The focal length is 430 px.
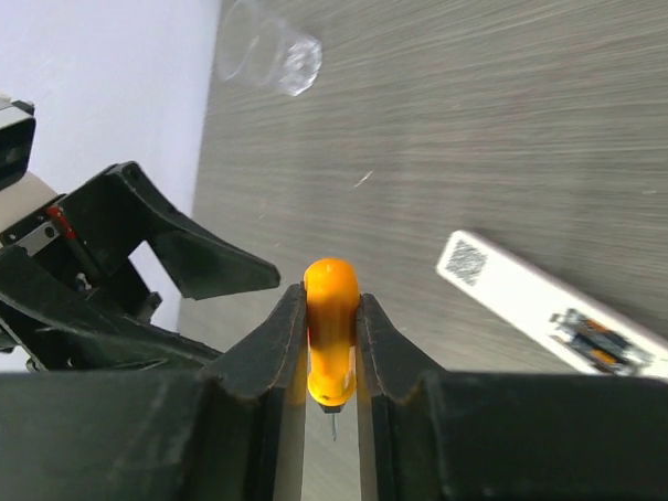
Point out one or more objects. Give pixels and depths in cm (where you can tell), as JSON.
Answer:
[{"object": "orange screwdriver", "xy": [331, 291], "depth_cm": 12.3}, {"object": "clear plastic cup", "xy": [268, 54]}]

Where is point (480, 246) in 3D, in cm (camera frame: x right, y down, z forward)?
(9.8, -0.3, 28.8)

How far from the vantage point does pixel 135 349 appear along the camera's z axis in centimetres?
21.0

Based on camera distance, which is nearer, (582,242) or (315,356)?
(315,356)

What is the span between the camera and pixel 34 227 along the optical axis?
22.7 centimetres

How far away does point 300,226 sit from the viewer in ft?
1.60

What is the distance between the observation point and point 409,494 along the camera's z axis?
0.149 ft

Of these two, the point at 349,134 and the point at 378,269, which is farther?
the point at 349,134

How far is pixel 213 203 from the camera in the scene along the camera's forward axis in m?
0.68

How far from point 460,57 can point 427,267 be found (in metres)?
0.17

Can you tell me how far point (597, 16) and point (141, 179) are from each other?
0.30 meters

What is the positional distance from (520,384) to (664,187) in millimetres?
258

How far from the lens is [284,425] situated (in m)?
0.07

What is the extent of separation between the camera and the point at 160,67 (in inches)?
28.61

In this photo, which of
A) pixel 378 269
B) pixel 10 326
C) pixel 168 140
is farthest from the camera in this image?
pixel 168 140

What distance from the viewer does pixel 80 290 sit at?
24.8 centimetres

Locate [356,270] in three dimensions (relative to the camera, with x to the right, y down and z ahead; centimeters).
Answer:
(2.1, 1.9, 41.3)

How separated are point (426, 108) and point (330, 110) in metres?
0.13
